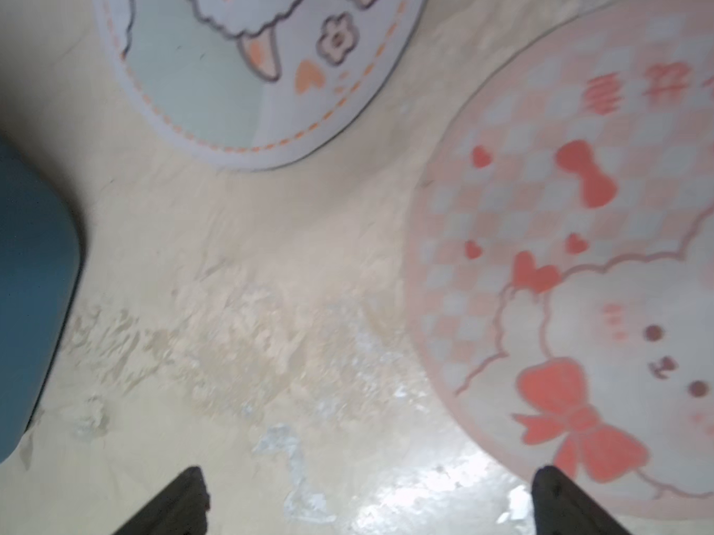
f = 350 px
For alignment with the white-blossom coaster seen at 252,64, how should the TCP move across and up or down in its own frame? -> left by 57 mm; up by 103 mm
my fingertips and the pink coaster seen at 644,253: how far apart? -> ~126 mm
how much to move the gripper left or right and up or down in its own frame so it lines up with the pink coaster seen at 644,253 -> right by 102 mm; up by 41 mm
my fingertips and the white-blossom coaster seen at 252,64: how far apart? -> ~175 mm
